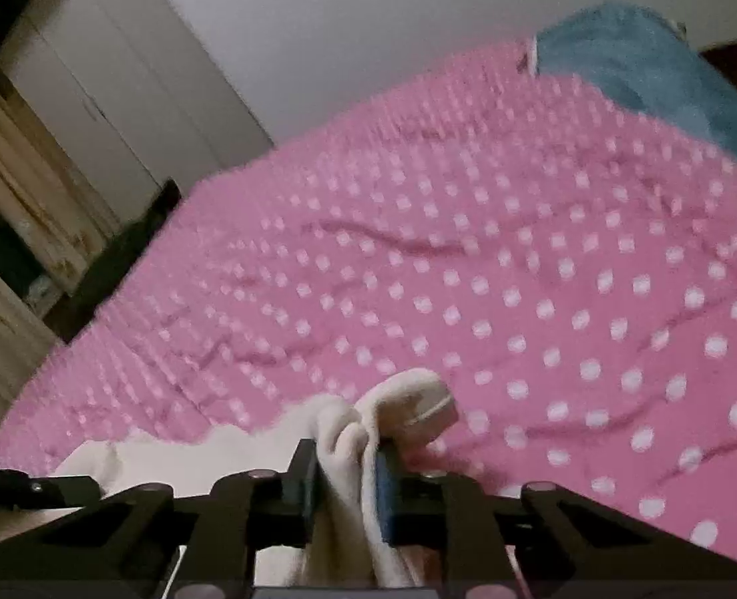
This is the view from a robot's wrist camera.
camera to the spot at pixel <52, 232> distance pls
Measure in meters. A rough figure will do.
2.0

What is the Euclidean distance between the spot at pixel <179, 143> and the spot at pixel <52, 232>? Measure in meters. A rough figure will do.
0.8

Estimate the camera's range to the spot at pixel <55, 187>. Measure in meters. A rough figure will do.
2.1

